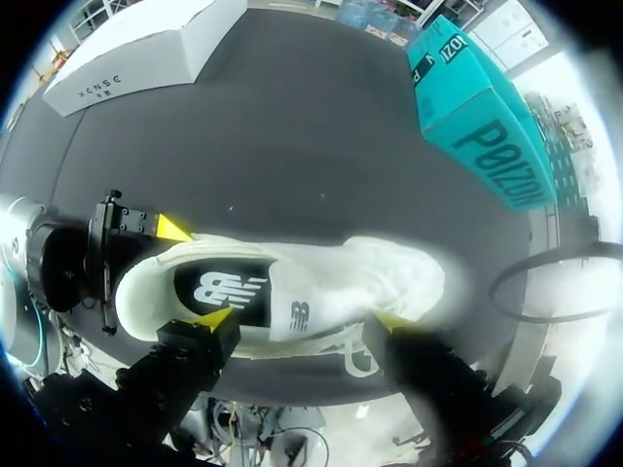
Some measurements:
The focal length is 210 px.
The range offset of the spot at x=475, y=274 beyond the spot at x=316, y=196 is 5.0 cm.
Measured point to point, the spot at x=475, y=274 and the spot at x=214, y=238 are 40.9 cm apart.
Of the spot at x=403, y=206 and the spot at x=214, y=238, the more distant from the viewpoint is the spot at x=403, y=206.
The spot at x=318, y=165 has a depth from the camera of 22.2 cm.
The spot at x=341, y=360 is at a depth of 21.1 cm.
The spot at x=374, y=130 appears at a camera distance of 24.2 cm.
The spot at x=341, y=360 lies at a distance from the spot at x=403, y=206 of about 20.6 cm.
